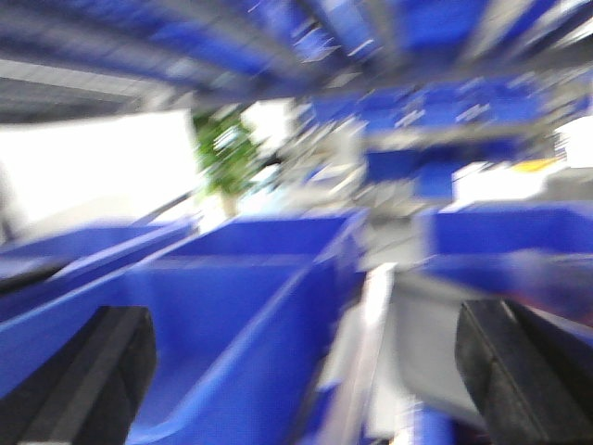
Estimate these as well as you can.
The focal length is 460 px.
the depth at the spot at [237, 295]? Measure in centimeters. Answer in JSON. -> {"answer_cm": 73.5}
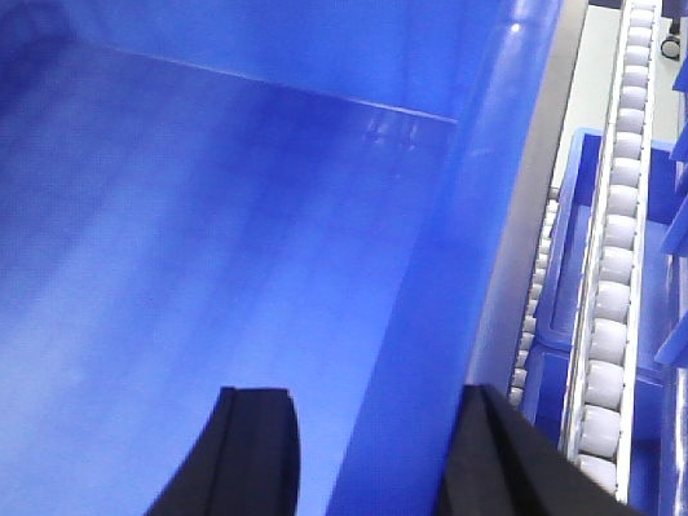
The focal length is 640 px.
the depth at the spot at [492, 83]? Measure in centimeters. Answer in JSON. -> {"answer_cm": 18.9}
